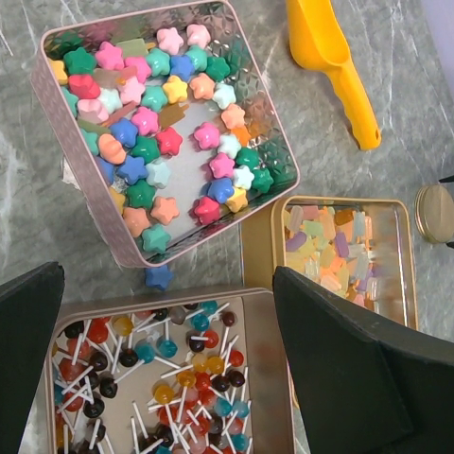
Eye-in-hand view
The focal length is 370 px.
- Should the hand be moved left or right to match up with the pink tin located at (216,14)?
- Right
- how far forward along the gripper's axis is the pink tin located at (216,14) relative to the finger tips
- 268 mm
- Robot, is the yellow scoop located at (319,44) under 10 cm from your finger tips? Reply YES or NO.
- NO
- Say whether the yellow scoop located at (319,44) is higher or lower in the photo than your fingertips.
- Higher
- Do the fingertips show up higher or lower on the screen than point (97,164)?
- Lower
